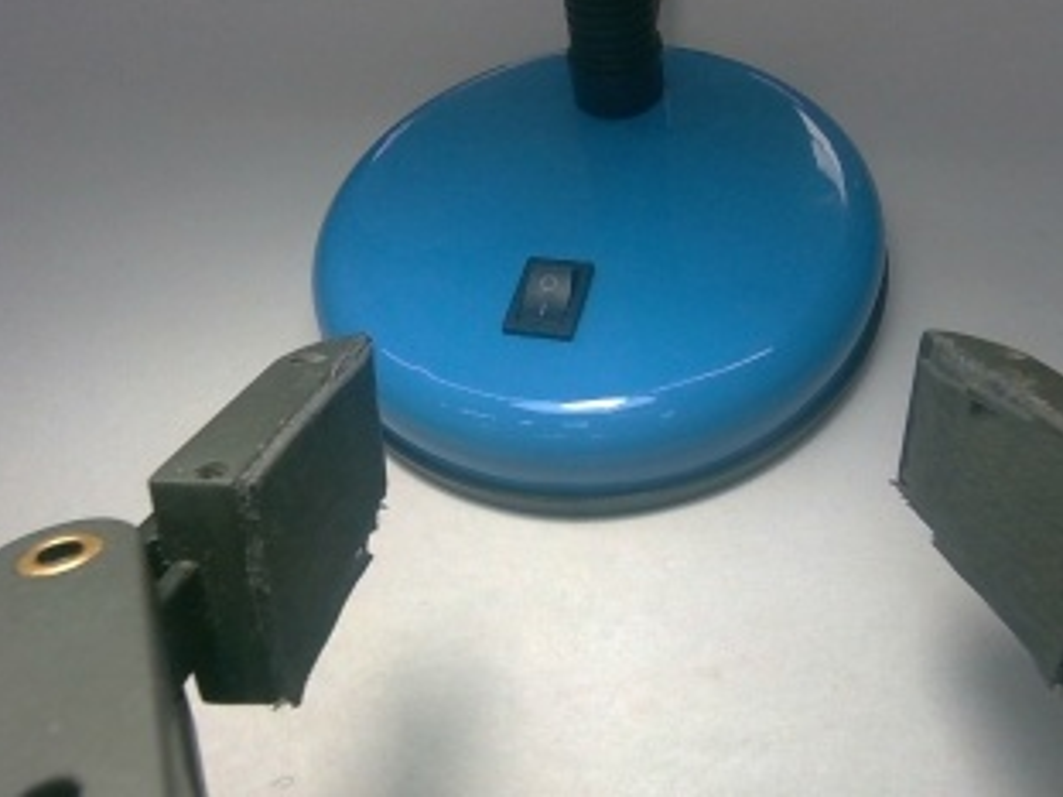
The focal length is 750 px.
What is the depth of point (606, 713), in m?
0.133
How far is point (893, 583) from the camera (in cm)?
14.1
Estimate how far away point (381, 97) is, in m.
0.253
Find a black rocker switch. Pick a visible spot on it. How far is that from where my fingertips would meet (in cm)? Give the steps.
Where the fingertips would meet: pixel (648, 429), depth: about 11.2 cm
Black rocker switch: pixel (548, 299), depth: about 15.8 cm
Forward = object depth - fingertip depth = 15.8 - 11.2 = 4.6 cm
Right of the fingertips: about -1.8 cm
Down from the fingertips: about -2.5 cm
Total distance = sqrt(forward^2 + right^2 + down^2) = sqrt(4.6^2 + (-1.8)^2 + (-2.5)^2) = 5.5 cm
